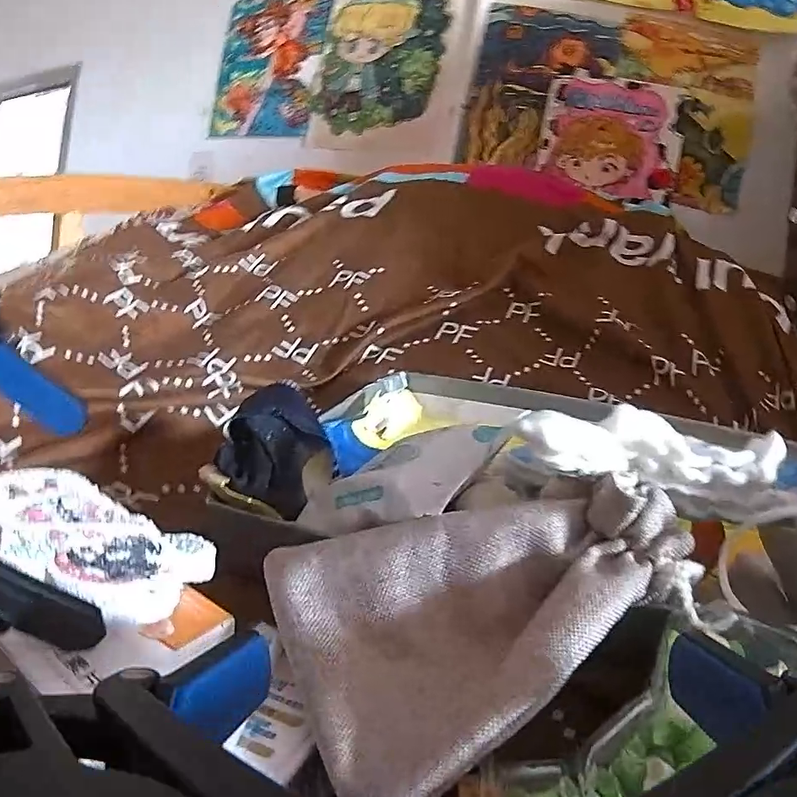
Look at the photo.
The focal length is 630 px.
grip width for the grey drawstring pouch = 9.9 cm.
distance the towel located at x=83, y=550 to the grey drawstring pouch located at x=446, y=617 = 12.2 cm.
